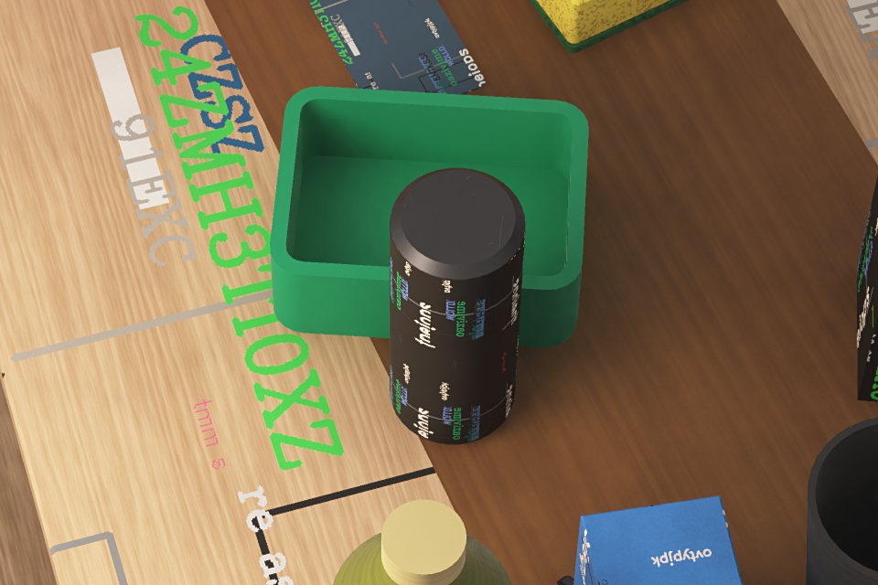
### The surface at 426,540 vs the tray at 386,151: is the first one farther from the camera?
no

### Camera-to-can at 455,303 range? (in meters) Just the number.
1.23

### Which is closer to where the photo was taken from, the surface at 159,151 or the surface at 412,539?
surface at 412,539

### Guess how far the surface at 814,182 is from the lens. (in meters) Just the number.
1.40

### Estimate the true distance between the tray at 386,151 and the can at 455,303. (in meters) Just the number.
0.18

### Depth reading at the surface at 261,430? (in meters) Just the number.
1.33

